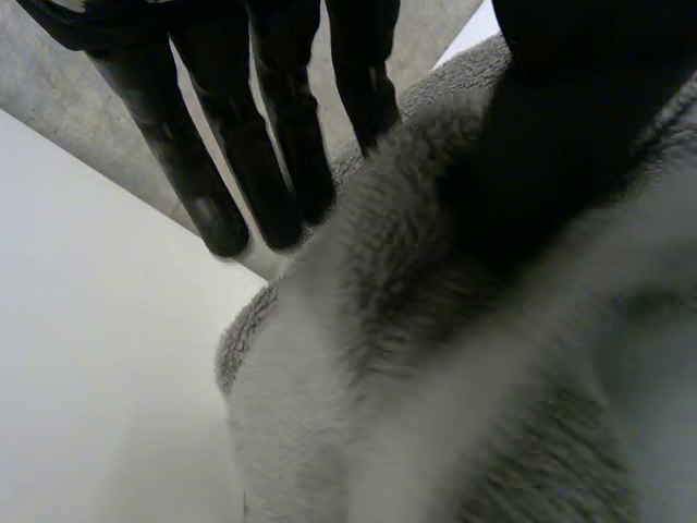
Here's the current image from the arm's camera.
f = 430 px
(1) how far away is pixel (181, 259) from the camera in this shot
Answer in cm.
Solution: About 39.5 centimetres.
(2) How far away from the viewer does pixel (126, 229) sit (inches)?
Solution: About 14.7 inches.
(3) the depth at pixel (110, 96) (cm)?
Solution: About 42.9 centimetres.
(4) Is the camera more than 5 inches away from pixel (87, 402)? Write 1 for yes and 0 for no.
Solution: 1
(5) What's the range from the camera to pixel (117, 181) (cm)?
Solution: About 45.4 centimetres.
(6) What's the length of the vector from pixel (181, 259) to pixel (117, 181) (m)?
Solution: About 0.139 metres.
